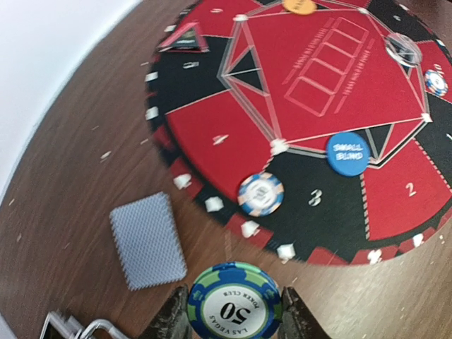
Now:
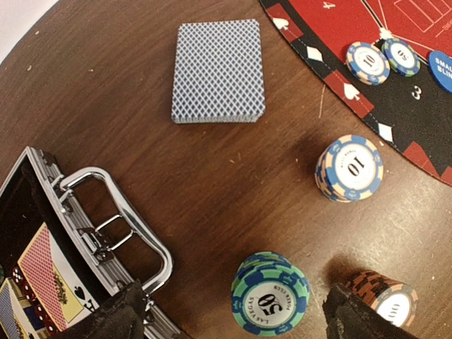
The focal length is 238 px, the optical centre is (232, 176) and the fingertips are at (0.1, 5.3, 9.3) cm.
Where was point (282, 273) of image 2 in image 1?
out of view
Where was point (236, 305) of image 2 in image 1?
out of view
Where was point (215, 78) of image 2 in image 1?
[145, 254]
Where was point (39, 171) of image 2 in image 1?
[64, 330]
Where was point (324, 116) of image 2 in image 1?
[233, 256]
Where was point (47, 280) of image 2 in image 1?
out of view
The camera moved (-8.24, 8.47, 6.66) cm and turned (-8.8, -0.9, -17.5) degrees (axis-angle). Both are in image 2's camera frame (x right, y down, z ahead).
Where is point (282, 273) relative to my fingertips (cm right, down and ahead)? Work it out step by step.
In image 1: out of view, so can't triangulate
Depth ≈ 11.3 cm
Right of the camera ≈ 2.6 cm
Down from the camera ≈ 4.9 cm
From the fingertips = (right, down, depth) − fingertips = (2.6, 4.9, 11.3) − (0.1, 5.3, 9.3) = (2.5, -0.4, 2.0) cm
Would the fingertips close on that exact spot? no
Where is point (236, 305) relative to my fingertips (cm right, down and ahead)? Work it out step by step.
In image 1: out of view, so can't triangulate
Depth ≈ 11.3 cm
Right of the camera ≈ 0.2 cm
Down from the camera ≈ 6.8 cm
From the fingertips = (right, down, depth) − fingertips = (0.2, 6.8, 11.3) − (0.1, 5.3, 9.3) = (0.1, 1.5, 2.0) cm
Would the fingertips close on that exact spot? no
